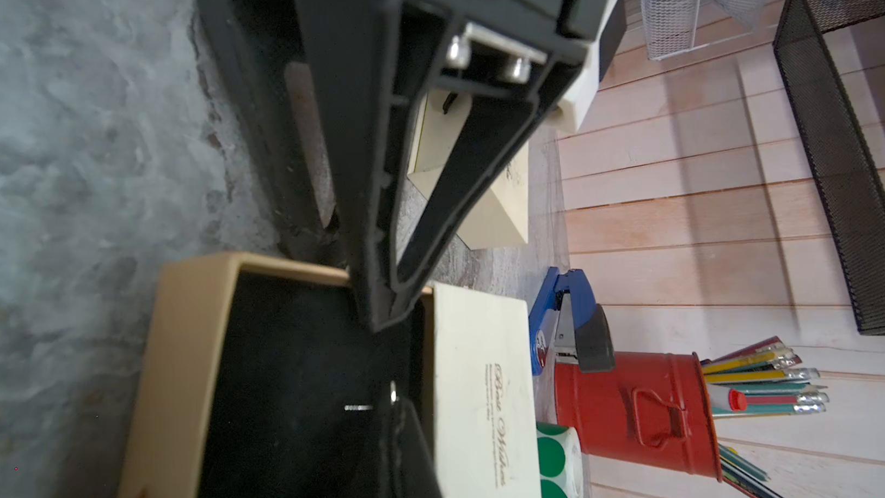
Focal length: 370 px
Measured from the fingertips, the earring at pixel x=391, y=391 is 0.8 centimeters away.
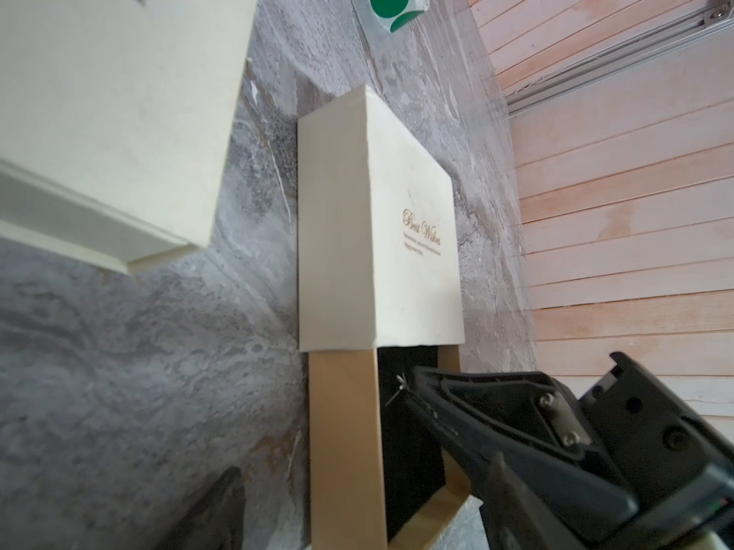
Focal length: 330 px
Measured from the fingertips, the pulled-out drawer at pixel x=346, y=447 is 1.6 centimeters away.
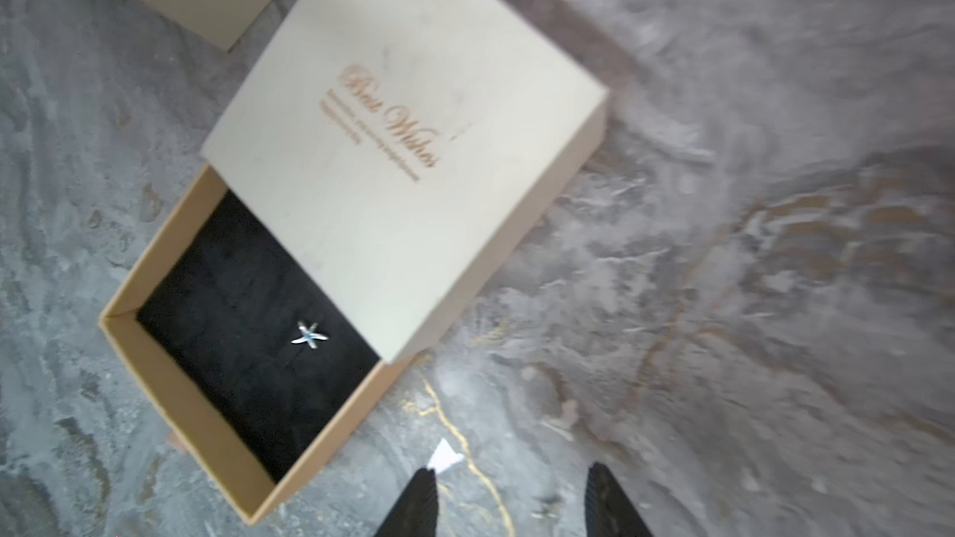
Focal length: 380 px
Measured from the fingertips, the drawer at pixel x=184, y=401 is 13.6 centimeters away.
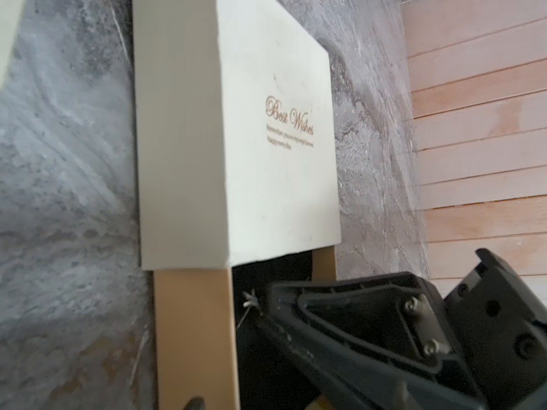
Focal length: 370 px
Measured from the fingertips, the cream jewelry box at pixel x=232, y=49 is 9.8 centimeters away.
